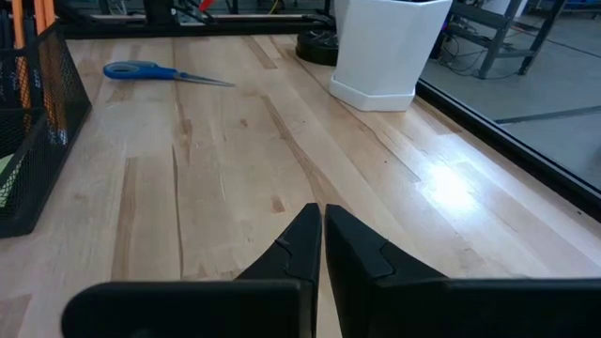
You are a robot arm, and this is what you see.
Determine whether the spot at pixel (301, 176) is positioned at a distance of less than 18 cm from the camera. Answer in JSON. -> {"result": false}
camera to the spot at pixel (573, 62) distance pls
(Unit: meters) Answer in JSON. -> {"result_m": 3.137}
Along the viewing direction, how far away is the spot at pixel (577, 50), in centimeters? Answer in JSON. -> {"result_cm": 346.9}
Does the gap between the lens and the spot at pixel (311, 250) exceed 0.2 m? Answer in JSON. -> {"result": false}
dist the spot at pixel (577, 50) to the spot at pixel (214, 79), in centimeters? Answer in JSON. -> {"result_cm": 463.8}
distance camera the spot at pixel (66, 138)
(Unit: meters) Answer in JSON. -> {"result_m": 0.294}
